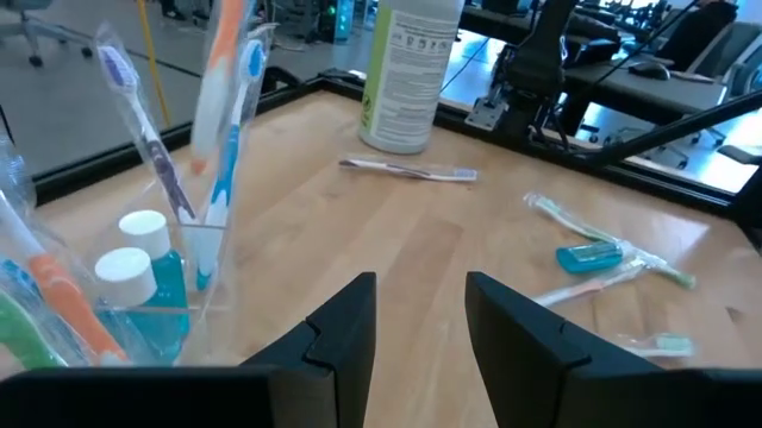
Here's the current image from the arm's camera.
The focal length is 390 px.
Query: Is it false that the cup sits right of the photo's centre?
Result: yes
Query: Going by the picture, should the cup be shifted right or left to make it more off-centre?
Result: left
